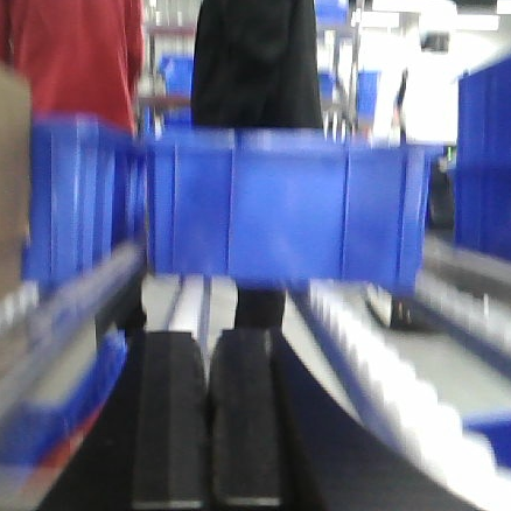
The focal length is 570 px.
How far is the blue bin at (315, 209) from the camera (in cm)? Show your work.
True size ≈ 31.8 cm
Edges: (150, 204), (424, 213)
Apparent size = √((424 − 150)² + (213 − 204)²) = 274 px
Depth = focal length × true size / apparent size = 570 × 31.8 / 274 = 66.2 cm
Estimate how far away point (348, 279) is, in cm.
67.7
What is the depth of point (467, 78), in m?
0.90
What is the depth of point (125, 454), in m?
0.08
